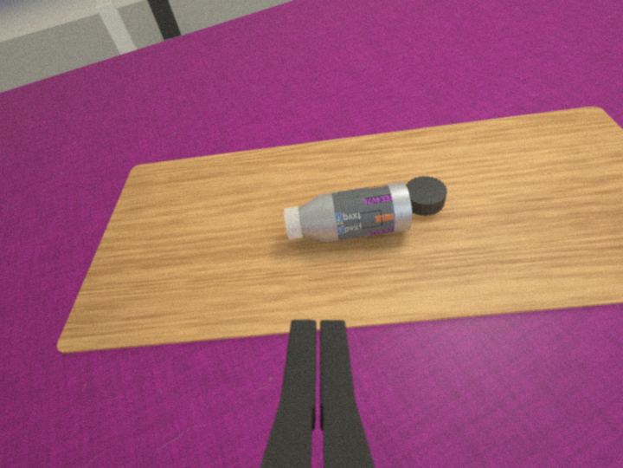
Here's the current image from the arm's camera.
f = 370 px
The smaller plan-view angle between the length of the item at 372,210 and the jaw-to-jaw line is 6 deg.
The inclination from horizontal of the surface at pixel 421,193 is 0 deg.
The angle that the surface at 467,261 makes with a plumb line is 90 deg.
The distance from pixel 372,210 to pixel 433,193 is 0.076 meters.
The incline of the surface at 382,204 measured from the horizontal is 32 deg.
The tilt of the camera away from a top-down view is 40 deg.
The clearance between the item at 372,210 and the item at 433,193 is 0.006 meters.
